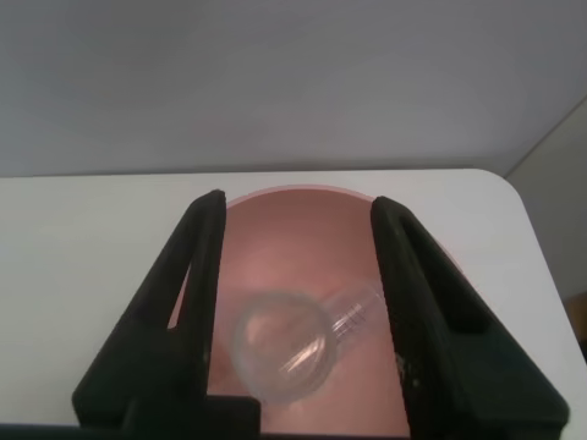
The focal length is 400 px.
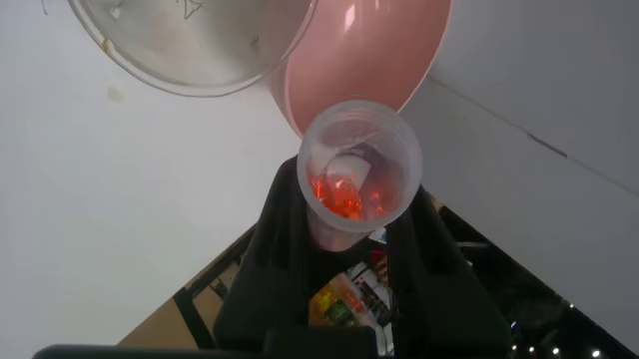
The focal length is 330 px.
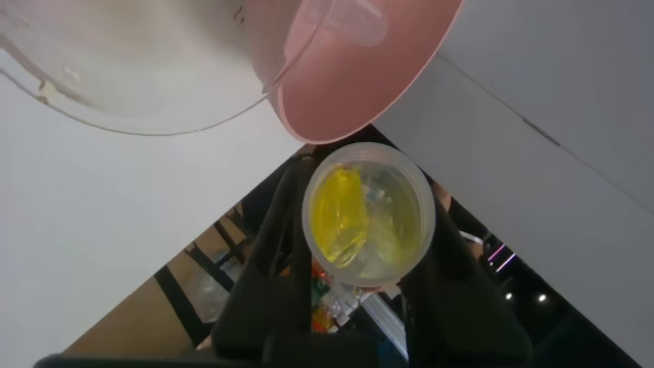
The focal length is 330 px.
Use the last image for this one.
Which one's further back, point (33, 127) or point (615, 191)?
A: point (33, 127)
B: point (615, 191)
B: point (615, 191)
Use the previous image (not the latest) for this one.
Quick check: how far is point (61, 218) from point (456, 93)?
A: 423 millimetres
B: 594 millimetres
A: 423 millimetres
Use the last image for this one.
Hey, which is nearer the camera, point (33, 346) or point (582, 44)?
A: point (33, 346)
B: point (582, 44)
B: point (582, 44)
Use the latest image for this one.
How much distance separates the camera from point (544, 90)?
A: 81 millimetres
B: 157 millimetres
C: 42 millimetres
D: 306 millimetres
D: 306 millimetres
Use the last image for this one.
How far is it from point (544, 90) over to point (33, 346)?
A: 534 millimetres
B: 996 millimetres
A: 534 millimetres
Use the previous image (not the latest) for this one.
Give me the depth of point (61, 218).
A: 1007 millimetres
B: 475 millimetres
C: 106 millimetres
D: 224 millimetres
D: 224 millimetres
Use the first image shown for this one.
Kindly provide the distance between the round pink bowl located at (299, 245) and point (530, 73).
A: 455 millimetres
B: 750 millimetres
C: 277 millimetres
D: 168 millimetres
D: 168 millimetres
